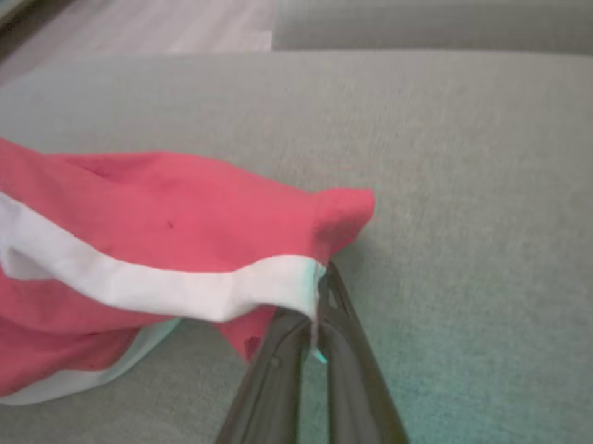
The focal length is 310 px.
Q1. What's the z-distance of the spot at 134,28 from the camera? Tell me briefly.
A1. Roughly 1432 mm.

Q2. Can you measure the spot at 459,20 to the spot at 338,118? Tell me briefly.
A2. That's roughly 292 mm.

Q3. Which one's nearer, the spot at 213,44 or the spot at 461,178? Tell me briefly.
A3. The spot at 461,178, by the look of it.

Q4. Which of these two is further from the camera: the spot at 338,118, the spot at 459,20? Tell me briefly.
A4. I'd go with the spot at 459,20.

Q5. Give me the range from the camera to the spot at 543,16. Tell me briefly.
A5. Close to 346 mm.

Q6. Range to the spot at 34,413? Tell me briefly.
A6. 157 mm.

